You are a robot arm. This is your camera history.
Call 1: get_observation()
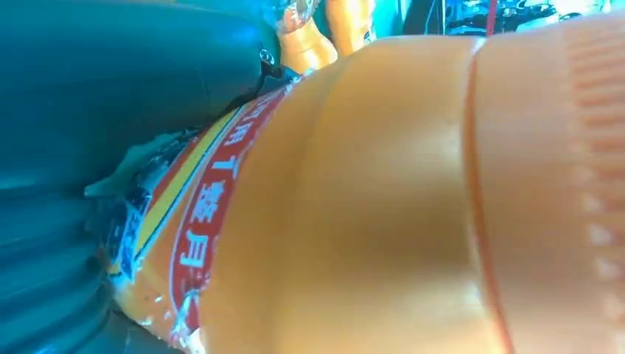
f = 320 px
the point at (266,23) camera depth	369 mm
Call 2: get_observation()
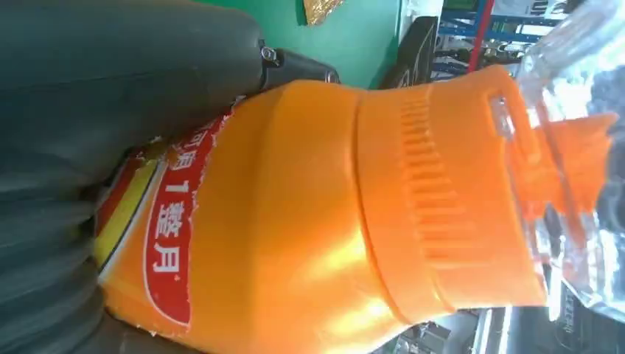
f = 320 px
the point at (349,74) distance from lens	619 mm
